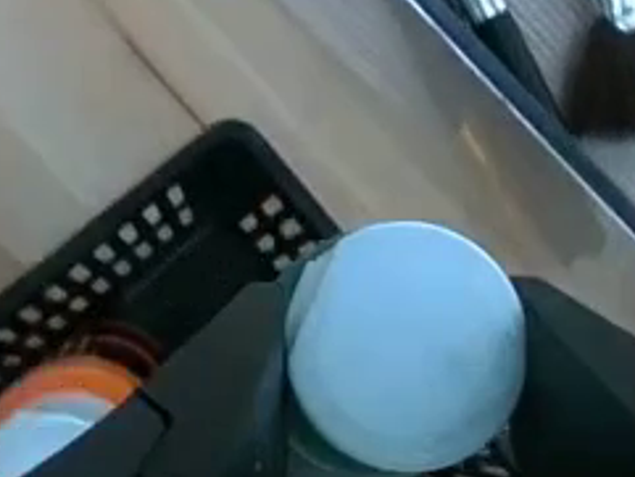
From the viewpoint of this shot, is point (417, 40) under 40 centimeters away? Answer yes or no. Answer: yes
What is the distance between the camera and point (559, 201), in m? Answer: It's roughly 0.255 meters from the lens.
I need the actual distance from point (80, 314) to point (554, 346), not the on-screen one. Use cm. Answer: I get 15.3 centimeters.
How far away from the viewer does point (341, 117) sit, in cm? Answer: Estimated at 24.8 centimeters.
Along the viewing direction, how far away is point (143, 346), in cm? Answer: 22.8 centimeters, roughly.
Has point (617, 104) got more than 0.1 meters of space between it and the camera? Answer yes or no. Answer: yes
